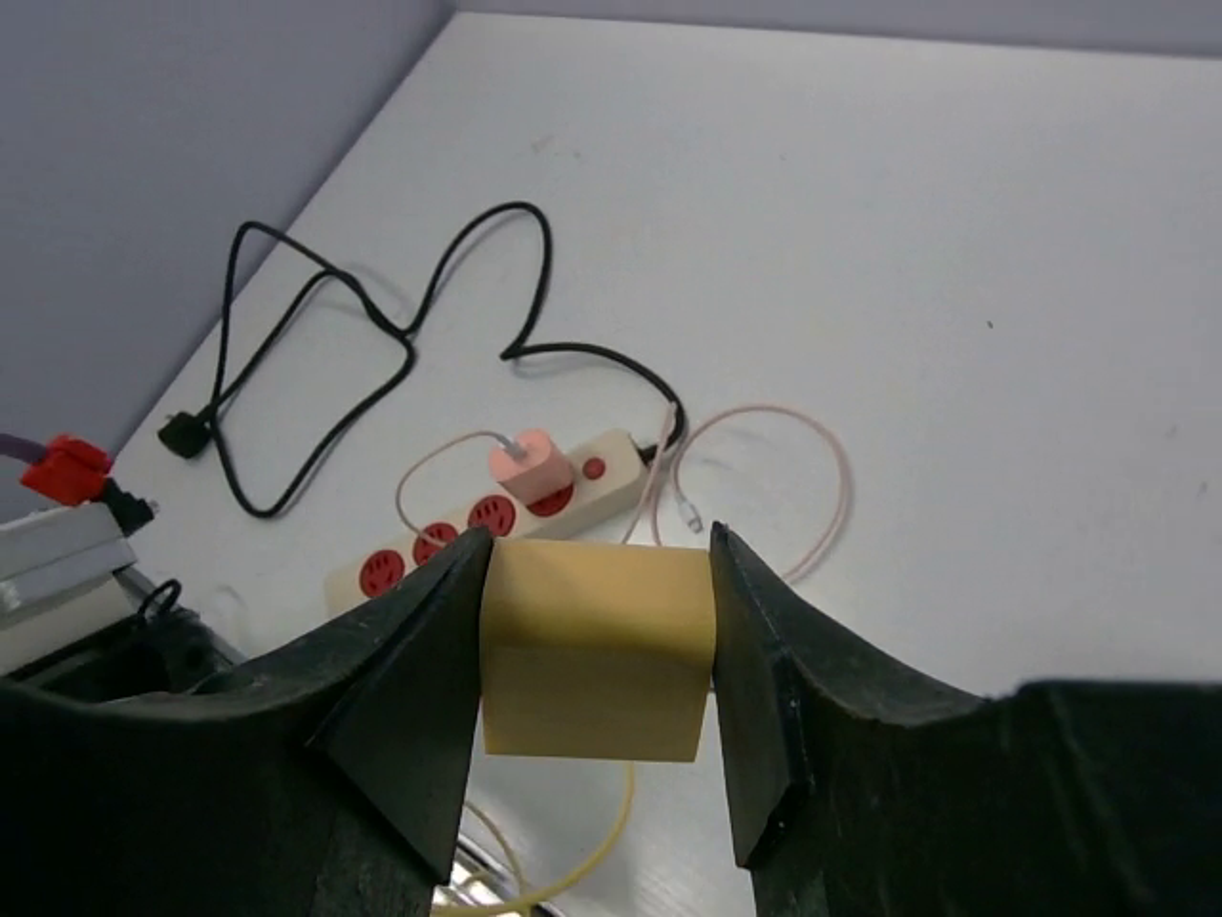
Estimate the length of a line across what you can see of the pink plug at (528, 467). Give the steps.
Real size ≈ 4.3 cm
Opposite edges: (499, 482), (561, 451)
Size in the image = sqrt((561 - 499)^2 + (482 - 451)^2) = 69 px
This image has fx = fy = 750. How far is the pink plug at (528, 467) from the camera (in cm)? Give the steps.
Distance from the camera = focal length * real size / size in the image = 750 * 4.3 / 69 = 46.7 cm
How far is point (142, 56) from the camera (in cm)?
65.0
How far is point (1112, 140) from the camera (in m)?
0.523
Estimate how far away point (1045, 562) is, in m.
0.420
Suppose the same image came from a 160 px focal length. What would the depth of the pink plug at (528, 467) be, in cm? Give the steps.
Distance from the camera = focal length * real size / size in the image = 160 * 4.3 / 69 = 10.0 cm
